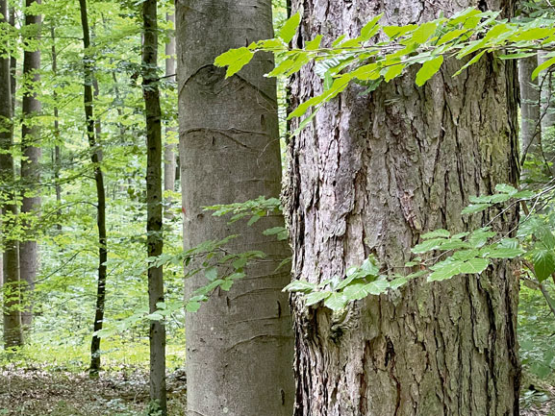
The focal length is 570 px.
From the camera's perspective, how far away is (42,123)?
31.5 feet

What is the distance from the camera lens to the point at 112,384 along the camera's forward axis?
8.75 meters

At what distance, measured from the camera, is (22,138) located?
31.5 ft

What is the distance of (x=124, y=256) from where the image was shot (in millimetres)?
7939

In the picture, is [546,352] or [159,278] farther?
[159,278]

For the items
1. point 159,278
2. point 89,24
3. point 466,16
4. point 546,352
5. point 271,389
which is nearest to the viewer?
point 466,16

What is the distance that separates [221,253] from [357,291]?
1.75 m

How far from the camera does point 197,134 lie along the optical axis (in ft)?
10.2

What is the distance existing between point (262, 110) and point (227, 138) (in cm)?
26

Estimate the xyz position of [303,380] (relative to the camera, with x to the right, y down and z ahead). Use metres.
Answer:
(0.07, 0.49, 1.60)

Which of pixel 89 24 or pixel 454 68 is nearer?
pixel 454 68

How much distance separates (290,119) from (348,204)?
15.2 inches

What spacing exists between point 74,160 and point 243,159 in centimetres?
596

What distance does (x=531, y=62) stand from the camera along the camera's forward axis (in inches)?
334

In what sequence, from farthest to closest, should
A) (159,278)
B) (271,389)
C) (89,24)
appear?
(89,24), (159,278), (271,389)

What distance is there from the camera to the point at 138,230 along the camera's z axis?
1395 cm

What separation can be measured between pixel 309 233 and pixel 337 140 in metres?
0.27

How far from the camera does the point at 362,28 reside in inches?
56.3

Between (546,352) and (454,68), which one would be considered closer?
(454,68)

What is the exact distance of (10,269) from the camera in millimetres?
10492

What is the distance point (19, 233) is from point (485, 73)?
30.2 feet

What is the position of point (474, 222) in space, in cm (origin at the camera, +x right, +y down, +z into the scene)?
(52, 4, 152)

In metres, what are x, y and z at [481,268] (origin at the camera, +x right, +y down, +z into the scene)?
(0.42, 0.13, 1.19)
